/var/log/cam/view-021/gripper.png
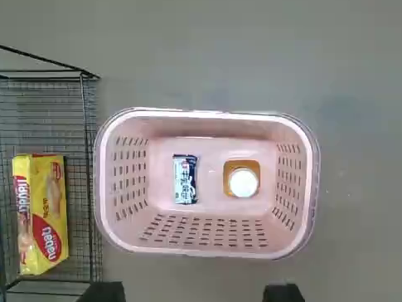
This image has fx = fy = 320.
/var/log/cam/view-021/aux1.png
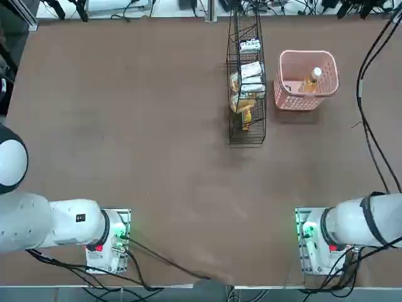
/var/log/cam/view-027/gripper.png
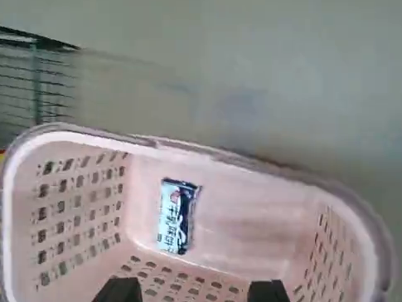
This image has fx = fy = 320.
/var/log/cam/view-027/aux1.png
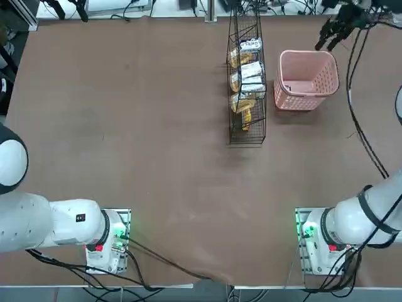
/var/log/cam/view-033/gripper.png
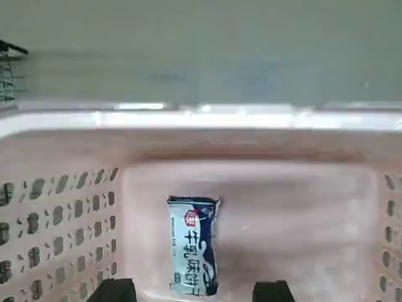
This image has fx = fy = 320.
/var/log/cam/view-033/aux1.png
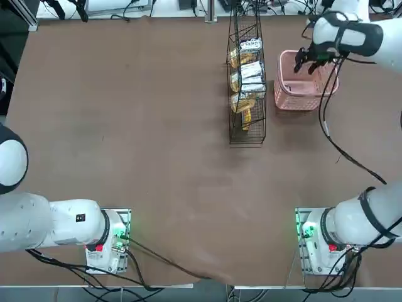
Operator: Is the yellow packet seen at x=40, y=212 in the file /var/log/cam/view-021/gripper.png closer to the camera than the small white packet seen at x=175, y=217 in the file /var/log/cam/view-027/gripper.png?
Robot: no
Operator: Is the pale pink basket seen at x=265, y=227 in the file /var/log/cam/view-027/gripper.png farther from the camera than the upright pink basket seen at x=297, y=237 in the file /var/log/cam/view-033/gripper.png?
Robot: yes
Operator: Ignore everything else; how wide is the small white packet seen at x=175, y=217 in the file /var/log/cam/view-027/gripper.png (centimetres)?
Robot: 4.0 cm
